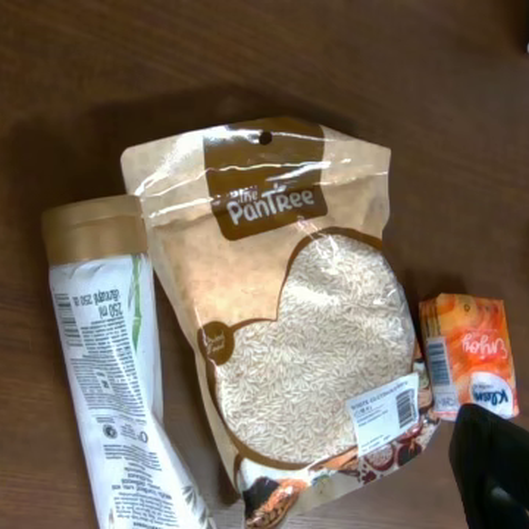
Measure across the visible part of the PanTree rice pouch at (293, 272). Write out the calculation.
True size: about 22.4 cm
Endpoints: (241, 123), (367, 482)
Apparent size = sqrt((367 - 241)^2 + (482 - 123)^2) = 380 px
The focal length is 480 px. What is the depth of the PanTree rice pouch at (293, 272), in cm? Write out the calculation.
Distance = focal length * true size / apparent size = 480 * 22.4 / 380 = 28.3 cm
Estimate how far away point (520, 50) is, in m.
0.352
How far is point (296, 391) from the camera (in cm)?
27.1
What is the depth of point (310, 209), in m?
0.281
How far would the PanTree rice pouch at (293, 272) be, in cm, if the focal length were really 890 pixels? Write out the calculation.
Distance = focal length * true size / apparent size = 890 * 22.4 / 380 = 52.5 cm
